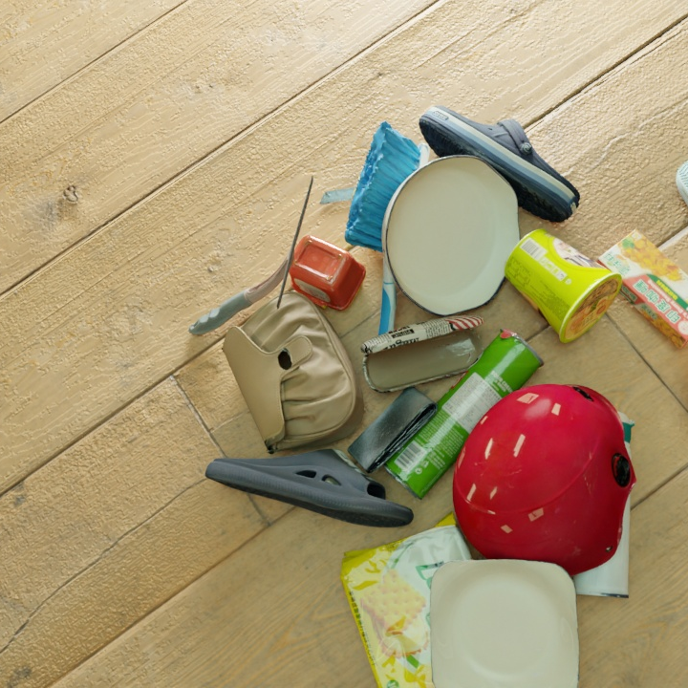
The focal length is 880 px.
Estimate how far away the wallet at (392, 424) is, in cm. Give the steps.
Edge pixels: (357, 465), (427, 396)
Physical span parallel to the image plane: about 12.4 cm
Apparent span = sqrt((427 - 357)^2 + (465 - 396)^2) = 98 px
Depth = focal length * physical span / apparent span = 880 * 12.4 / 98 = 111.3 cm
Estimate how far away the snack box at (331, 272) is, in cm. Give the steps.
Edge pixels: (293, 254), (361, 286)
Physical span parallel to the image plane: about 10.0 cm
Apparent span = sqrt((361 - 293)^2 + (286 - 254)^2) = 75 px
Depth = focal length * physical span / apparent span = 880 * 10.0 / 75 = 117.3 cm
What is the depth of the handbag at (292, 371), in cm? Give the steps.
Edge pixels: (273, 298), (336, 439)
Physical span parallel to the image plane: about 19.9 cm
Apparent span = sqrt((336 - 273)^2 + (439 - 298)^2) = 154 px
Depth = focal length * physical span / apparent span = 880 * 19.9 / 154 = 113.7 cm
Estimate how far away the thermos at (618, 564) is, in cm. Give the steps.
Edge pixels: (619, 414), (613, 597)
Physical span parallel to the image plane: about 22.3 cm
Apparent span = sqrt((619 - 613)^2 + (597 - 414)^2) = 183 px
Depth = focal length * physical span / apparent span = 880 * 22.3 / 183 = 107.2 cm
